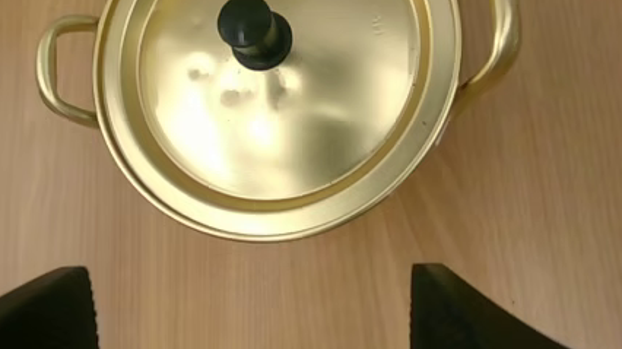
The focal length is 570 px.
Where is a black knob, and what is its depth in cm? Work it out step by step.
Position in the image: (259, 34)
Edges: (224, 4), (281, 61)
Size in the image = sqrt((281 - 224)^2 + (61 - 4)^2) = 81 px
Physical size: about 3.4 cm
Depth = focal length * physical size / size in the image = 570 * 3.4 / 81 = 23.9 cm
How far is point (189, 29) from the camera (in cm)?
26.3
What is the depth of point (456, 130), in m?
0.301
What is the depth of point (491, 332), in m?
0.081
